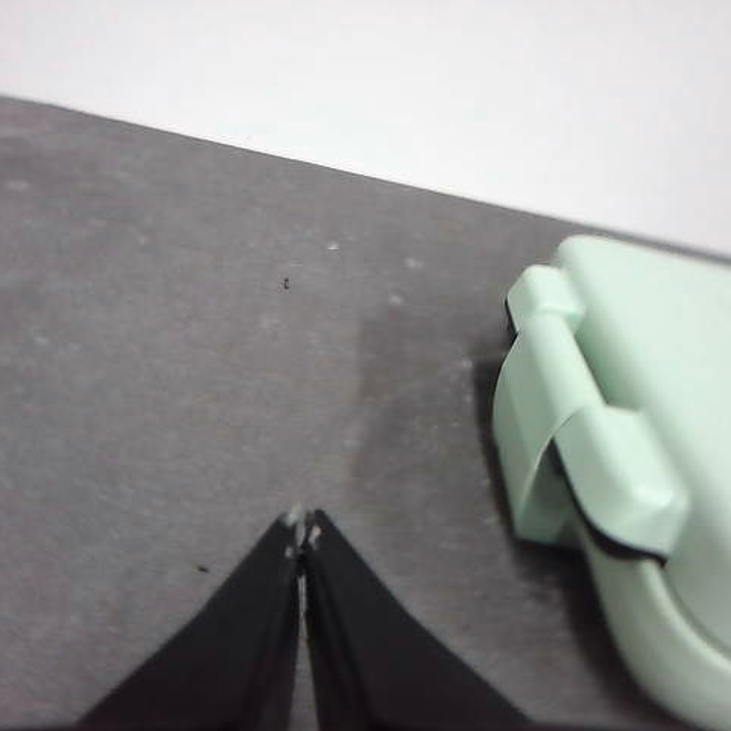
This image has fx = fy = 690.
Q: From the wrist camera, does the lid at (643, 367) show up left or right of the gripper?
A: Right.
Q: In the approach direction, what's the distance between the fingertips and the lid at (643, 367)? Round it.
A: 15 centimetres.
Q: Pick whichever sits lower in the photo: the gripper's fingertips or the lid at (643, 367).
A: The gripper's fingertips.
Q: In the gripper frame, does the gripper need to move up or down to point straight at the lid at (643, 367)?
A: Down.
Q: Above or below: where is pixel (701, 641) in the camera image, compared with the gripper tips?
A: Below.
